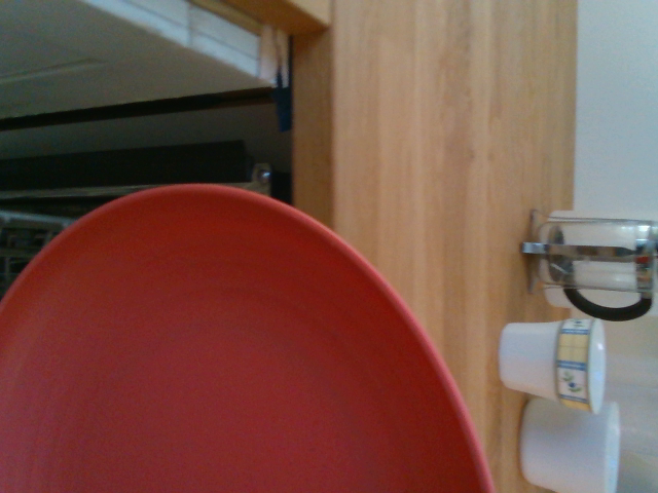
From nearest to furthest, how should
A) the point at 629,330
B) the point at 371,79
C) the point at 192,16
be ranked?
1. the point at 192,16
2. the point at 371,79
3. the point at 629,330

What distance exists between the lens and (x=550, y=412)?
59.1cm

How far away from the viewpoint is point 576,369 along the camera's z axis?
1.596 feet

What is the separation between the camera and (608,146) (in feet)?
2.641

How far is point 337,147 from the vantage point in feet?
0.963

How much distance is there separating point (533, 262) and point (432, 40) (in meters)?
0.315

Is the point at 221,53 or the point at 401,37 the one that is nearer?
the point at 221,53

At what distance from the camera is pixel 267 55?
29.1 centimetres

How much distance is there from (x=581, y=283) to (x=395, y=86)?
1.115 feet

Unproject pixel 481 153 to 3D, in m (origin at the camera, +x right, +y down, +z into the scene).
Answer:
(0.117, -0.067, 0.484)

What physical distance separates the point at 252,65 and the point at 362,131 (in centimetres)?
6.5

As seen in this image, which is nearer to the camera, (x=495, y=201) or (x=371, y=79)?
(x=371, y=79)

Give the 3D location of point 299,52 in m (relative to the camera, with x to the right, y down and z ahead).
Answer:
(-0.014, -0.088, 0.294)

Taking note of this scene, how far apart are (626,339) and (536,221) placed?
25.3 cm

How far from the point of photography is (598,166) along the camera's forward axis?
0.812 metres

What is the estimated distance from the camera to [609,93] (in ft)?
2.623

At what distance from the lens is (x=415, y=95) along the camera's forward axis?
37.0 centimetres

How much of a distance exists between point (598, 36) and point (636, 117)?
115mm

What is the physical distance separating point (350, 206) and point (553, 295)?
1.348ft

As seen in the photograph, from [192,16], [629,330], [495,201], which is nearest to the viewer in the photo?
[192,16]

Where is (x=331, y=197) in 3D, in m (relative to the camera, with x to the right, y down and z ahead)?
(0.001, -0.020, 0.293)

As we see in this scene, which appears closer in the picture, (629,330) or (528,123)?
(528,123)

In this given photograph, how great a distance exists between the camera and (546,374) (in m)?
0.505
